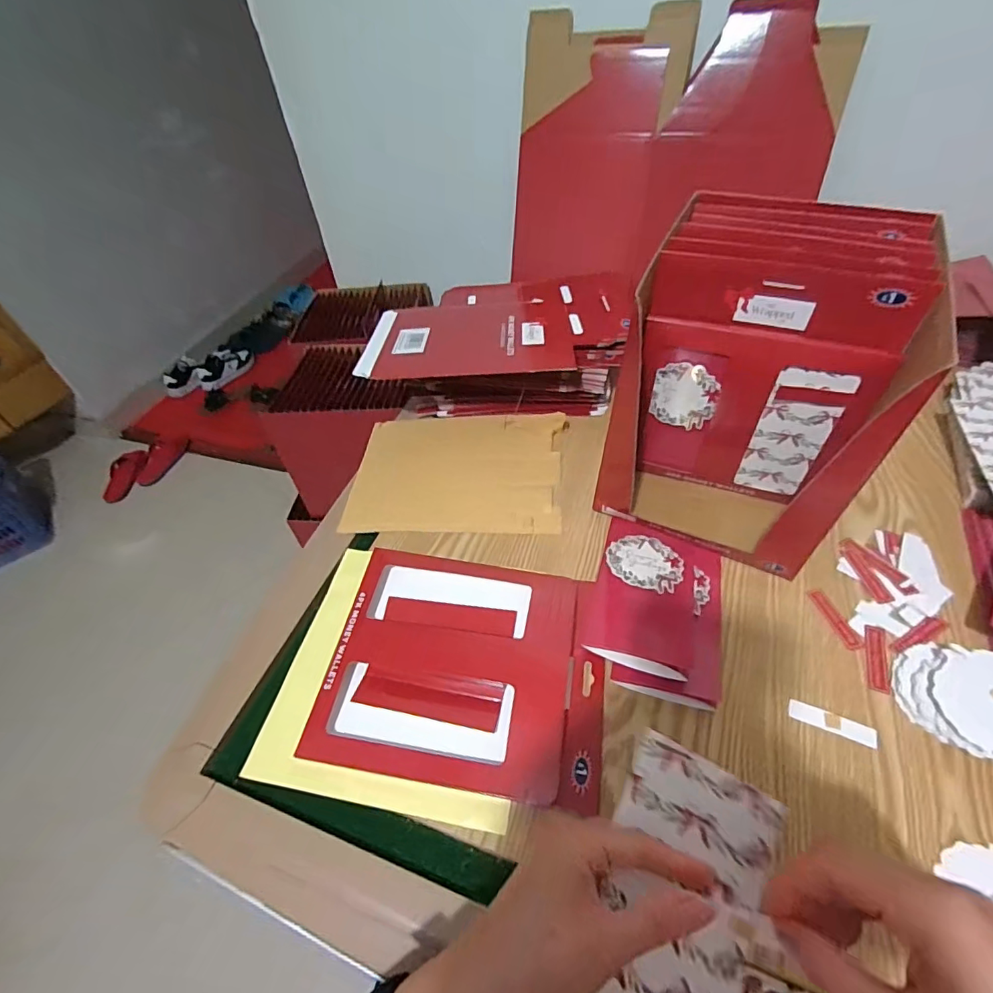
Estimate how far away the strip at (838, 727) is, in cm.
38.4
